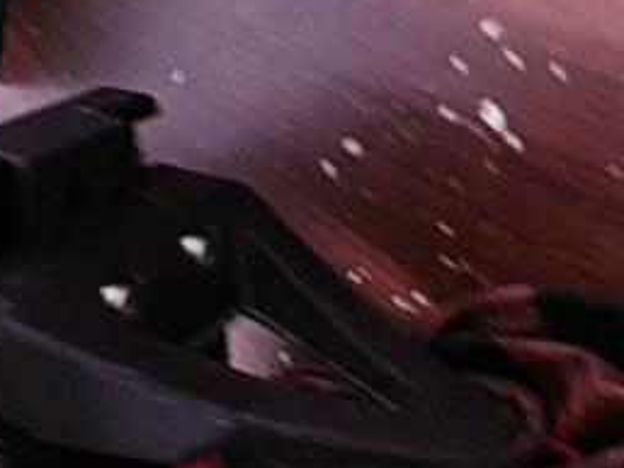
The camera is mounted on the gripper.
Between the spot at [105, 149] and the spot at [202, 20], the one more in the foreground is the spot at [105, 149].
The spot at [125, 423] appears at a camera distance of 117 mm.
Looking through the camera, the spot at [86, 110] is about 155 mm away.
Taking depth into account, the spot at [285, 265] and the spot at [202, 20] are 104 mm apart.
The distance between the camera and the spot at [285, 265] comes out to 145 mm.
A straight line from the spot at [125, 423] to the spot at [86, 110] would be 66 mm long.
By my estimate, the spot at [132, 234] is 145 mm from the camera.
